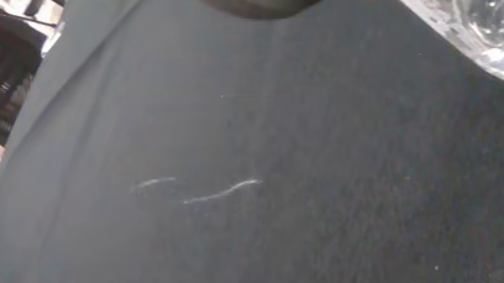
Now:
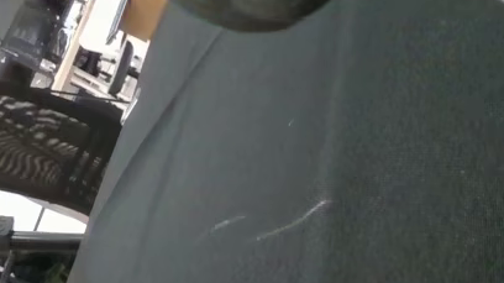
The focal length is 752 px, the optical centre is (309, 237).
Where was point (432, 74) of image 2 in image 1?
[357, 80]
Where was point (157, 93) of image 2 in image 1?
[84, 32]
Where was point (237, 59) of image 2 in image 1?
[173, 18]
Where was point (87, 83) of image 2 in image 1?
out of view
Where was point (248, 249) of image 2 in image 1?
[175, 211]
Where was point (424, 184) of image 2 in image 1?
[340, 180]
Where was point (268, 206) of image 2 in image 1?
[197, 174]
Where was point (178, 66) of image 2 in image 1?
[109, 8]
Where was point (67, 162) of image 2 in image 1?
out of view
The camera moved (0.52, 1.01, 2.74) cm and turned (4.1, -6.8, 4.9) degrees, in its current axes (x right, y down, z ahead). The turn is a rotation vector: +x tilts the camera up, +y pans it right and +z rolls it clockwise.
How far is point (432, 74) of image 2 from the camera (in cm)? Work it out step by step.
Same point in image 1: (357, 80)
Lens distortion: small
Without the rotation = (357, 80) rotated by (-4.1, 6.8, -4.9) degrees = (435, 126)
Parallax in y = 126 - 74 = 52 px
Pixels from centre = 126 - 237 = -111 px
Depth = (focal length · move down - pixels from centre · move ahead) / parallax = (752 · 1.01 - (-111) · 2.74) / 52 = (759.52 - (-304.14)) / 52 = 1063.66 / 52 = 20.5 cm
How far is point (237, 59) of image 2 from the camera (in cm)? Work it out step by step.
Same point in image 1: (173, 18)
Lens distortion: small
Without the rotation = (173, 18) rotated by (-4.1, 6.8, -4.9) degrees = (250, 86)
Parallax in y = 86 - 59 = 27 px
Pixels from centre = 86 - 237 = -151 px
Depth = (focal length · move down - pixels from centre · move ahead) / parallax = (752 · 1.01 - (-151) · 2.74) / 27 = (759.52 - (-413.74)) / 27 = 1173.26 / 27 = 43.5 cm
